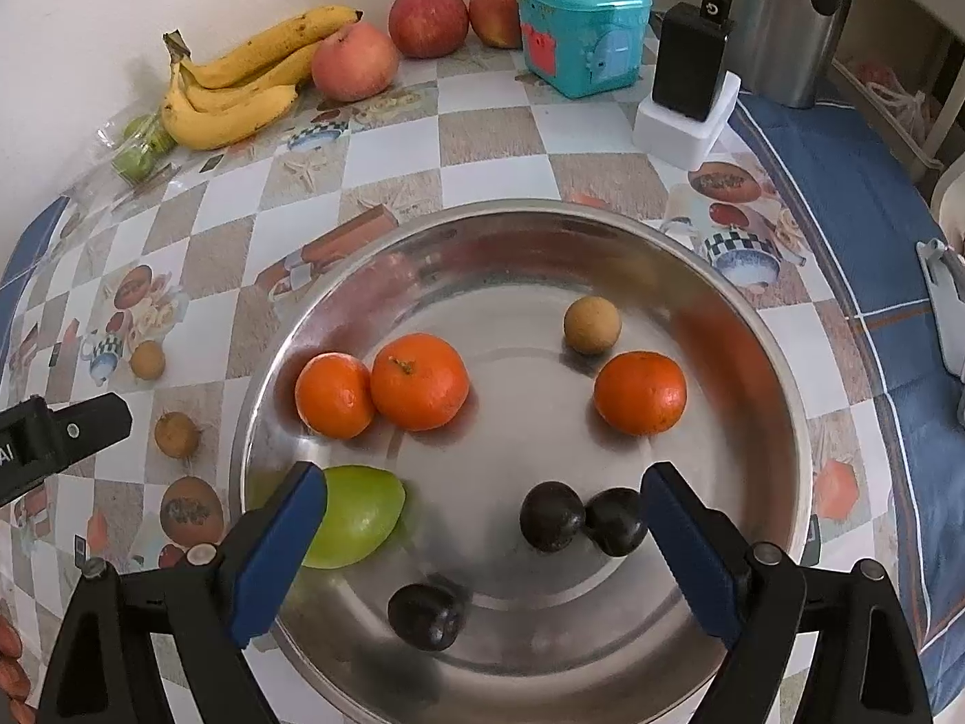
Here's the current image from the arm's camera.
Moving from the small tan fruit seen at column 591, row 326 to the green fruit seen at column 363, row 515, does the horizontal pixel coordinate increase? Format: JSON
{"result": "no"}
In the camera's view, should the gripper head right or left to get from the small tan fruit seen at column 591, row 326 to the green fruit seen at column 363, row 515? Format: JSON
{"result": "left"}
